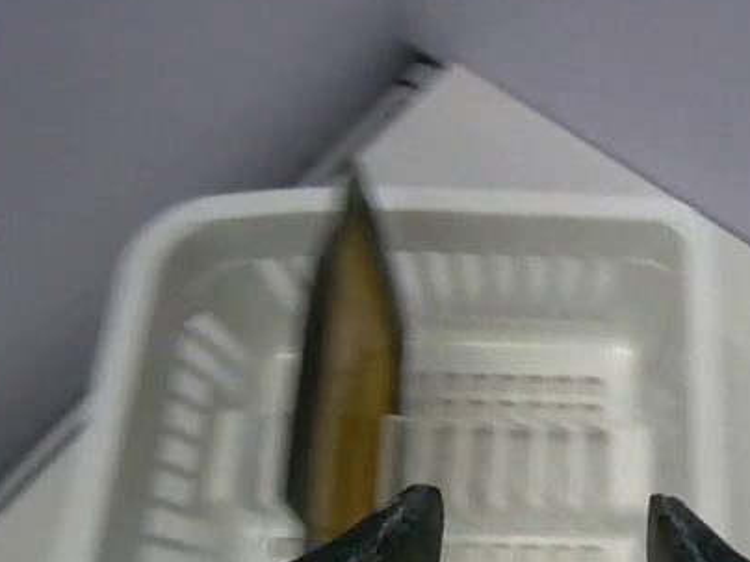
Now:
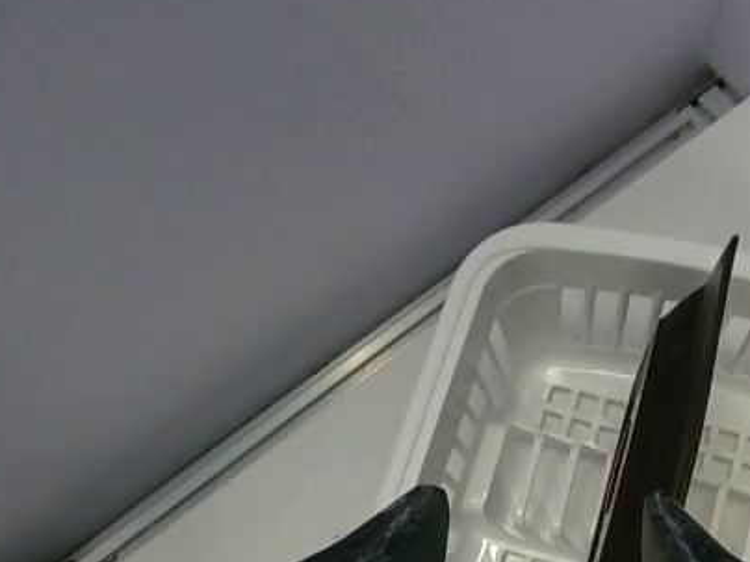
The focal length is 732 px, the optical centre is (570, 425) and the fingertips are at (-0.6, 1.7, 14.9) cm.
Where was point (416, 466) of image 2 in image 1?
[115, 454]
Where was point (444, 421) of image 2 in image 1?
[143, 412]
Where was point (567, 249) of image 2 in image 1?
[238, 218]
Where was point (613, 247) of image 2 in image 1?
[289, 206]
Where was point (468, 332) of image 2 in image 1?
[149, 322]
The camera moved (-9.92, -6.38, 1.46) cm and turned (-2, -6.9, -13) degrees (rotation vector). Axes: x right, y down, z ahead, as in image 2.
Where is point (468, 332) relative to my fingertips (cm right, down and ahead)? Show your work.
Match in image 1: (149, 322)
Lens distortion: small
Without the rotation = (149, 322) rotated by (2, 6.9, 13) degrees = (290, 224)
Shift in x = 290 − 468 = -178 px
Pixels from centre = 290 − 570 = -280 px
Depth = (focal length × move right − pixels from centre × move ahead) / shift = (732 × (-9.92) − (-280) × 1.46) / (-178) = (-7261.44 − (-408.8)) / (-178) = -6852.64 / (-178) = 38.5 cm
Right of the camera = (x − centre x) × depth / focal length = (468 − 570) × 38.5 / 732 = -5.4 cm
Down from the camera = (y − centre y) × depth / focal length = (332 − 425) × 38.5 / 732 = -4.9 cm
From the fingertips = (right, down, depth) − fingertips = (-5.4, -4.9, 38.5) − (-0.6, 1.7, 14.9) = (-4.8, -6.6, 23.6) cm
Would closing now pinch that exact spot? no
